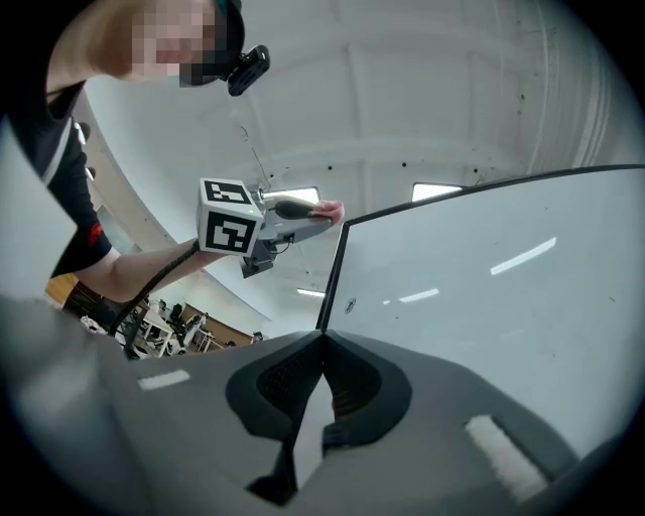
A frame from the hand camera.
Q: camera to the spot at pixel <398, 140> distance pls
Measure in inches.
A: 60.2 inches
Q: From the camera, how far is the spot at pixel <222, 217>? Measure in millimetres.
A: 136 millimetres
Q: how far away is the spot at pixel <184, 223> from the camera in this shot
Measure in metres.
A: 2.115 metres
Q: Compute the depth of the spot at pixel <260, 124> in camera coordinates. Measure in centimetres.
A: 169.4 centimetres
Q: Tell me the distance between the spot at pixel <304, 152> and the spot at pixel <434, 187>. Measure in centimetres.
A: 176.4 centimetres
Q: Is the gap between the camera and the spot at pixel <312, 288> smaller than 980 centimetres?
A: yes
